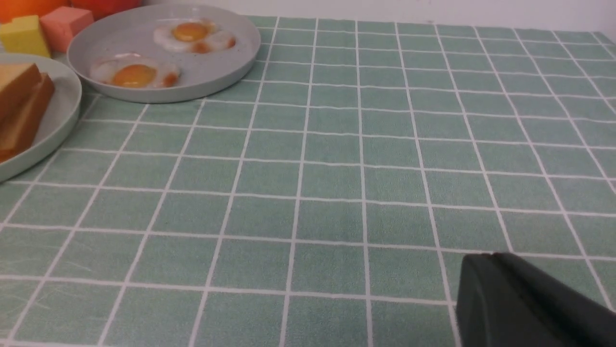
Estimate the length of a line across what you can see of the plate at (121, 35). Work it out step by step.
Actual size ≈ 18.1 cm
Edges: (67, 57), (258, 50)
Size in the image = √((258 - 67)² + (57 - 50)²) = 191 px
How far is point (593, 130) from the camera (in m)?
0.38
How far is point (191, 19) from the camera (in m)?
0.50
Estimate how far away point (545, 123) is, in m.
0.39
